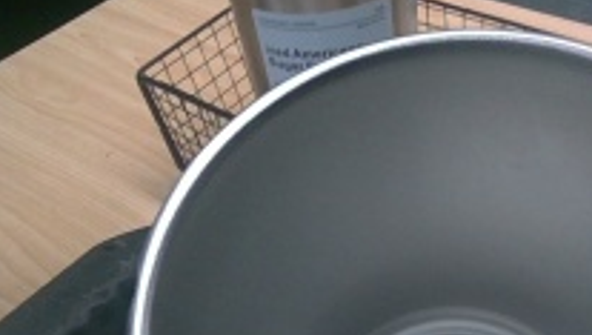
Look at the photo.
(1) What is the true 3D distance from point x=307, y=1 to the steel cup seen at x=496, y=302? I need it in inches. Just the number.
Solution: 7.3
(2) Which sits closer to the camera, point x=576, y=110 or the steel cup seen at x=496, y=302, in this frame?
Solution: point x=576, y=110
(3) Of point x=341, y=27 and point x=173, y=324, which sits deeper in the scene?
Solution: point x=341, y=27
